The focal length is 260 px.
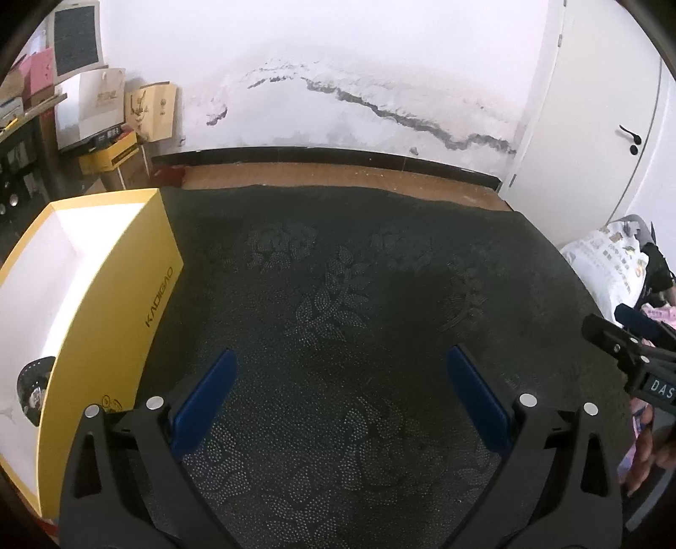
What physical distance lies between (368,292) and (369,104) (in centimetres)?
138.4

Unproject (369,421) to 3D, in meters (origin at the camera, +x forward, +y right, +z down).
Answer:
(0.189, 0.025, 0.124)

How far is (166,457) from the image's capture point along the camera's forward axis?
4.0 cm

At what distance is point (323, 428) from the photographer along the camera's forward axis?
0.593 feet

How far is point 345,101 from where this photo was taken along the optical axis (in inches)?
48.12

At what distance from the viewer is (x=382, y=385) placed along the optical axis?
8.39 inches

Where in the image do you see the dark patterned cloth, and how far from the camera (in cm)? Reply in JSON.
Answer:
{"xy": [359, 296], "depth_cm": 28.0}

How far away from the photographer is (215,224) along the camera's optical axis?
1.079 ft

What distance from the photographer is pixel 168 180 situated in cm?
112.4

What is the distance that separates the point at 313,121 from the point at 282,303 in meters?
1.378

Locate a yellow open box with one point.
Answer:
(106, 296)

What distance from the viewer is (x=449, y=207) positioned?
0.448 metres

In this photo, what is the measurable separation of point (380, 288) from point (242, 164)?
1451 mm

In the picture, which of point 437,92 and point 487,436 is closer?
point 487,436

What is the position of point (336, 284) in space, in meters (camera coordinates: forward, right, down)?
(0.287, -0.004, 0.012)

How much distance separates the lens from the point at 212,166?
136.6cm

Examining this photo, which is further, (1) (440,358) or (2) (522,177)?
(2) (522,177)

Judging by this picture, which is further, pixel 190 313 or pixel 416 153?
pixel 416 153

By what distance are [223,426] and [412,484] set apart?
0.529ft
